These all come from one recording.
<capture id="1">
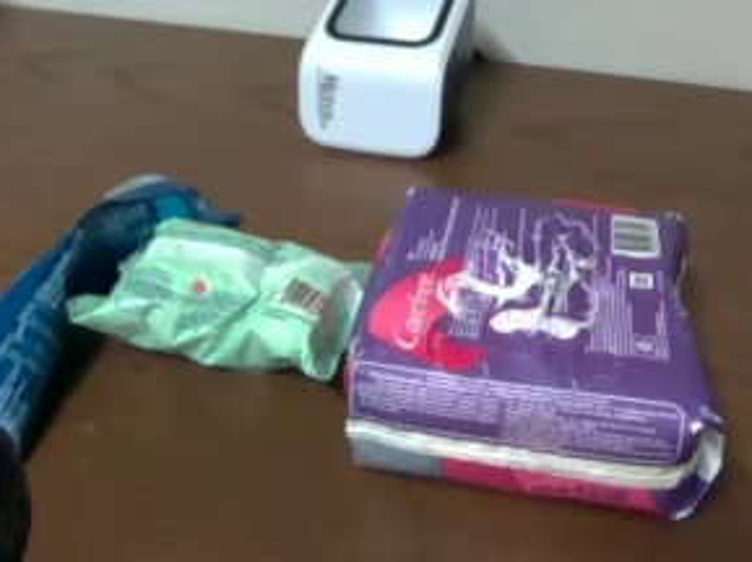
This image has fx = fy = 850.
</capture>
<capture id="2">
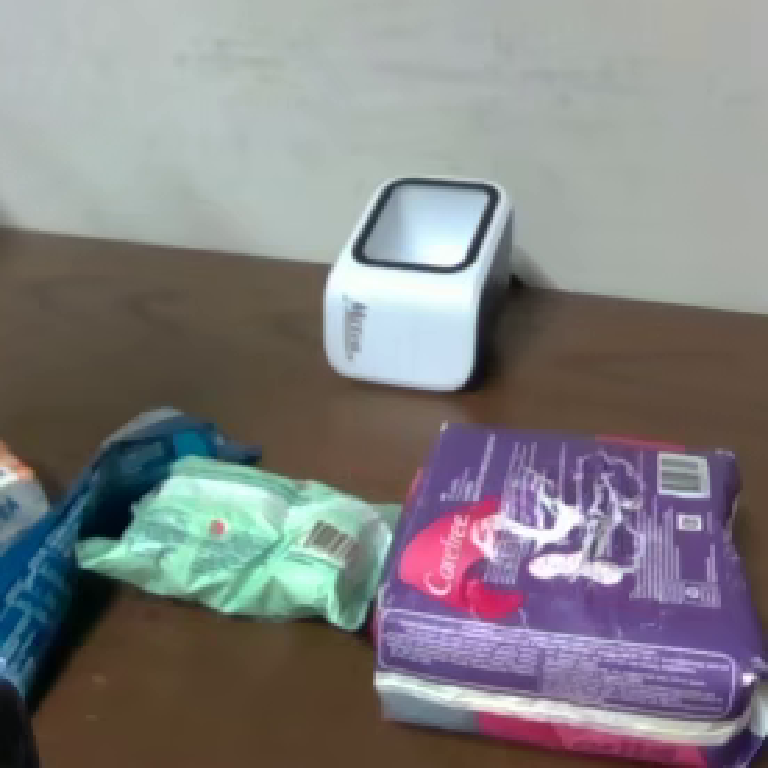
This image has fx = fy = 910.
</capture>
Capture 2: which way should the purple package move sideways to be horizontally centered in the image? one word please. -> Left
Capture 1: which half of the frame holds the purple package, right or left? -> Right
